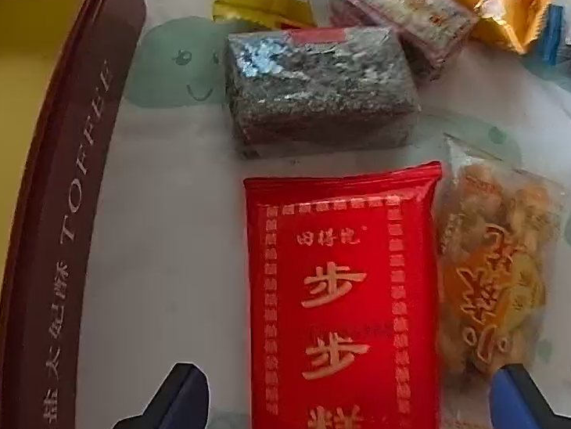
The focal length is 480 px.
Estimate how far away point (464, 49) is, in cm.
19.0
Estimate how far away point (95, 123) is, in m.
0.129
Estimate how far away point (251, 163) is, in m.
0.157
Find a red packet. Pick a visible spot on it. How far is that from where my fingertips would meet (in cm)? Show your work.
Where the fingertips would meet: at (350, 371), depth ≈ 13.1 cm
Red packet: at (343, 263), depth ≈ 13.2 cm
Forward = object depth - fingertip depth = 13.2 - 13.1 = 0.1 cm
Right of the fingertips ≈ -0.2 cm
Down from the fingertips ≈ -3.0 cm
Distance = sqrt(forward^2 + right^2 + down^2) = sqrt(0.1^2 + (-0.2)^2 + (-3.0)^2) = 3.0 cm
